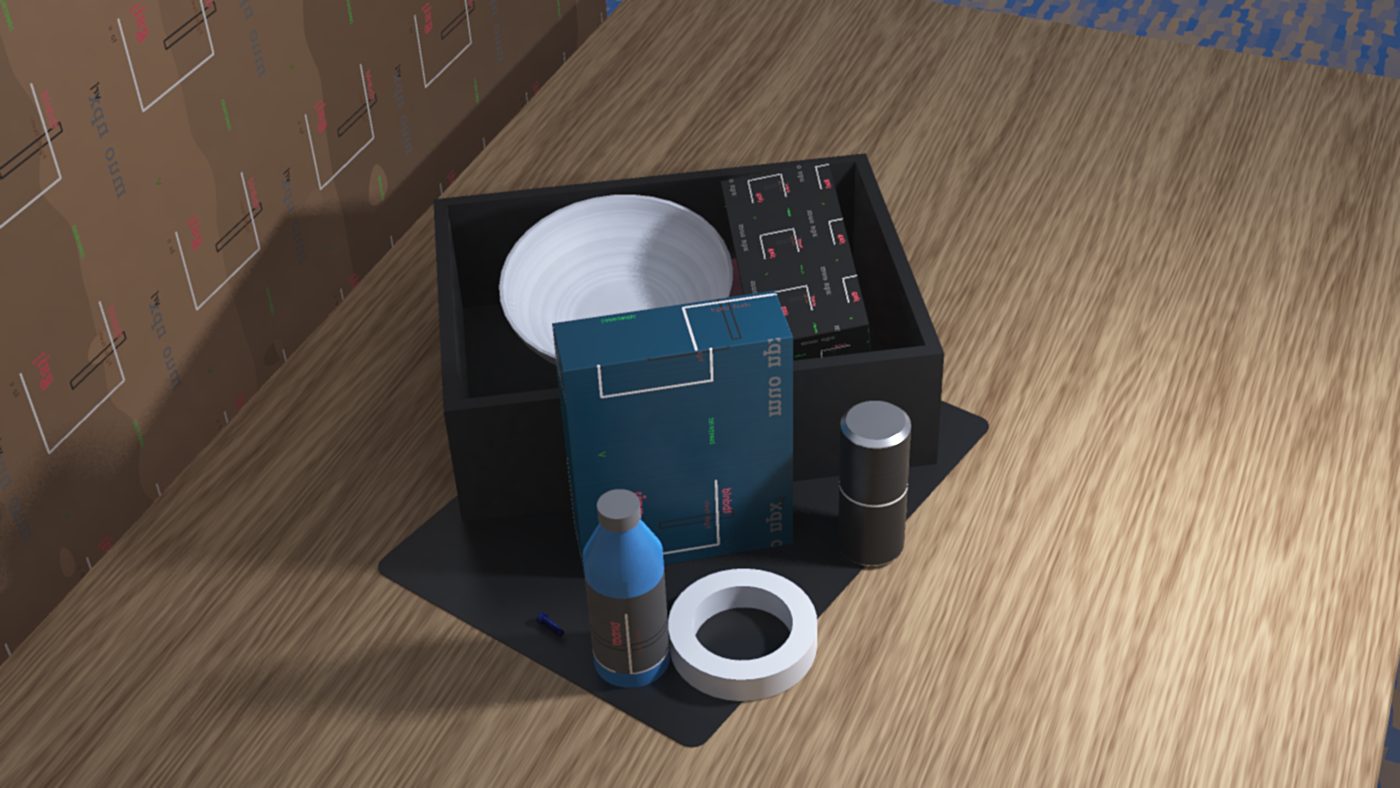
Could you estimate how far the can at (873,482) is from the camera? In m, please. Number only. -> 1.36
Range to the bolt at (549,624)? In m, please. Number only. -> 1.38
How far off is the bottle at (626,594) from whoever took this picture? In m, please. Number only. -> 1.27
